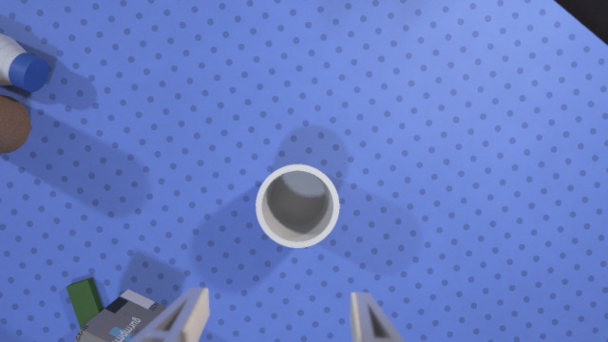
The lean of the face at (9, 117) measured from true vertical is 1°.
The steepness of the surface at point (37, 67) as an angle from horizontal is 90°.
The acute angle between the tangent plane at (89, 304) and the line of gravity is 89°.
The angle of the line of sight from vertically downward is 3°.
